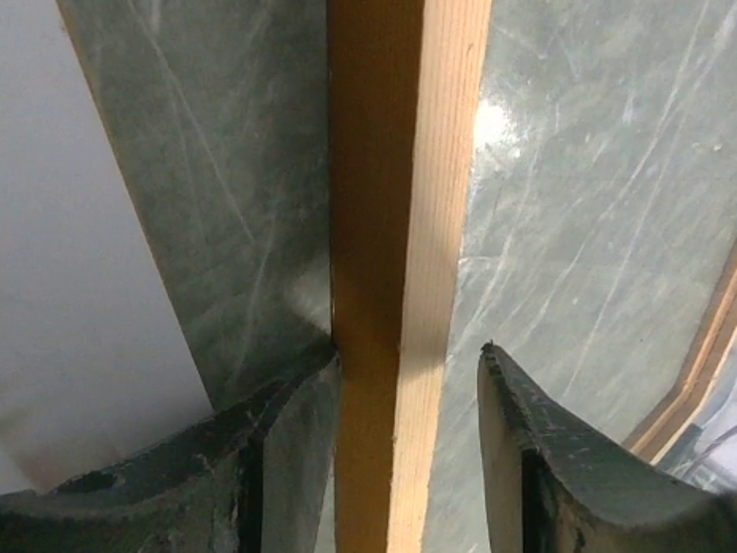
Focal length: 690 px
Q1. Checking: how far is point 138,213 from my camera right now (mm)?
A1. 103 millimeters

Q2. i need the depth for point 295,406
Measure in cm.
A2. 11.1 centimeters

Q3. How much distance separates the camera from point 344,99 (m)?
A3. 0.112 meters

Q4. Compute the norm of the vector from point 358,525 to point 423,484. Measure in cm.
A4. 2.4 centimeters

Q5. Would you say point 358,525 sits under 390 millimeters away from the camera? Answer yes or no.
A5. Yes

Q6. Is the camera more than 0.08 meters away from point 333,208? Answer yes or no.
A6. Yes

